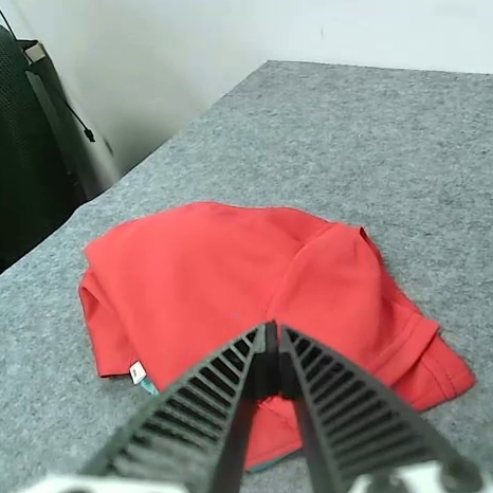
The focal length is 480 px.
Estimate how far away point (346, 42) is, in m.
0.54
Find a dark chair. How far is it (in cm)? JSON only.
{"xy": [12, 138], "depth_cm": 51.9}
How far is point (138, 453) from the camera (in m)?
0.08
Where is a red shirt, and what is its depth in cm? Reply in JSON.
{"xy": [245, 274], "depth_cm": 28.0}
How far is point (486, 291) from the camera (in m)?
0.29
